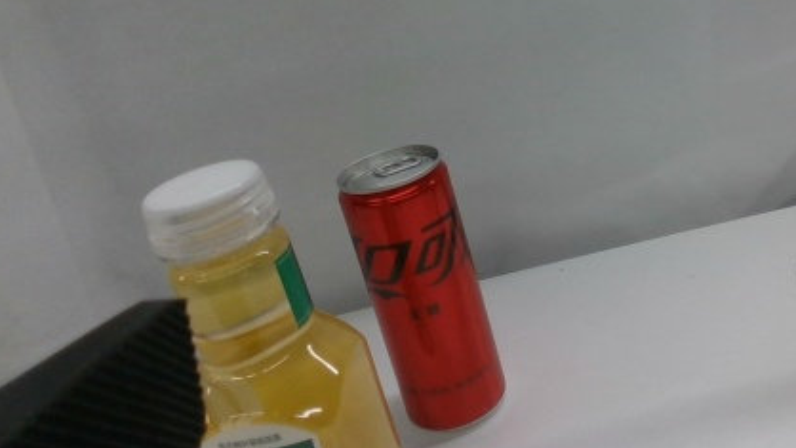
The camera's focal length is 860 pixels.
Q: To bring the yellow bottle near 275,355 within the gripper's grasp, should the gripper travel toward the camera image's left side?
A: yes
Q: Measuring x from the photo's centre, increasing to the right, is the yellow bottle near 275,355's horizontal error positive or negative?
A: negative
